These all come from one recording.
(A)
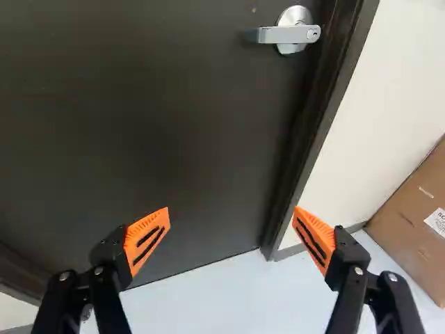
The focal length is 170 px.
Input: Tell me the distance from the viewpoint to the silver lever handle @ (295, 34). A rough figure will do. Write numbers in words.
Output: Two hundred eighty-four millimetres
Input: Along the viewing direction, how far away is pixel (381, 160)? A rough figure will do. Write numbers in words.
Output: Six hundred seventeen millimetres
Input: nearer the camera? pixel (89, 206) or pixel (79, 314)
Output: Pixel (79, 314)
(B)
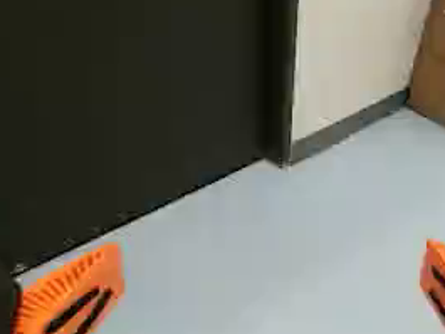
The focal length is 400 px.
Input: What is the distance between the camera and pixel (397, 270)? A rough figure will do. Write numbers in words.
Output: One thousand twenty-five millimetres
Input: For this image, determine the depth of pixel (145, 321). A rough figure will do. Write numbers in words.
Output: Nine hundred seventy-seven millimetres
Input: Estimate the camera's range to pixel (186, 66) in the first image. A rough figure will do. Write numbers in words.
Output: Three hundred twenty-four millimetres
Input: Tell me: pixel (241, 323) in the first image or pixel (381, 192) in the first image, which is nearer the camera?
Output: Pixel (241, 323) in the first image
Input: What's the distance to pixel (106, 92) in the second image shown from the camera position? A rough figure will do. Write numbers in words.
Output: Nine hundred eighty-four millimetres
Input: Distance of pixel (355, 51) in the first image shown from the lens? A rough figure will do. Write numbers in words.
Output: Three hundred fourteen millimetres
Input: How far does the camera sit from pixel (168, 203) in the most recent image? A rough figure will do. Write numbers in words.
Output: One thousand two hundred sixty-three millimetres
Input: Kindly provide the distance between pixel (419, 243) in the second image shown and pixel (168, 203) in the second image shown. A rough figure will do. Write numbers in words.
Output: Seven hundred forty-eight millimetres
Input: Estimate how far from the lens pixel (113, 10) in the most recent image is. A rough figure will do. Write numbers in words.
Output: Eight hundred ninety-two millimetres
